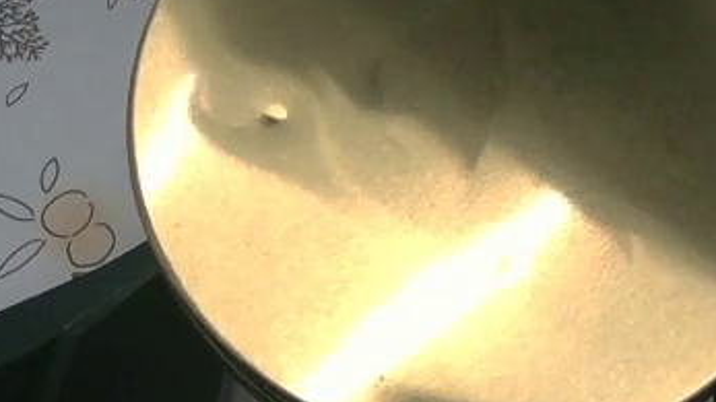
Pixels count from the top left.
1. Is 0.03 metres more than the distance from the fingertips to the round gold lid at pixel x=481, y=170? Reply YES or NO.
NO
